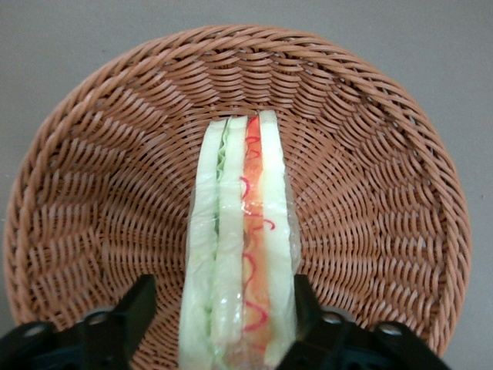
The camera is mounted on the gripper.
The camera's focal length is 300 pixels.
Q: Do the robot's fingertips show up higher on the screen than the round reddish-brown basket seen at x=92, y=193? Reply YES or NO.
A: NO.
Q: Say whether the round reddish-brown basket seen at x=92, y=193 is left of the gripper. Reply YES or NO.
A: YES
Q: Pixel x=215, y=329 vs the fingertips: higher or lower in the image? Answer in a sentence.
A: Pixel x=215, y=329 is lower in the image.
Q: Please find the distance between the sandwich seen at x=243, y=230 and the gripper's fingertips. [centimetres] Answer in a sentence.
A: From the fingertips, the distance to the sandwich seen at x=243, y=230 comes to 3.7 cm.
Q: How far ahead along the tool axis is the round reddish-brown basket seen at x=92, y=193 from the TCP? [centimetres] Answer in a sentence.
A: Ignoring sideways offset, the round reddish-brown basket seen at x=92, y=193 is ahead of the fingertips along the gripper's pointing direction by 5.9 cm.
